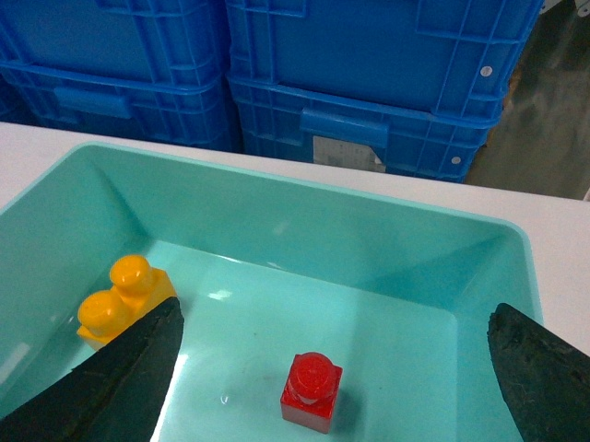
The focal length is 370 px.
<question>From this vantage point, how far off is the red block (centimeters)? (Use 'none' if it's out of view.)</question>
<answer>Approx. 20.1 centimeters.</answer>
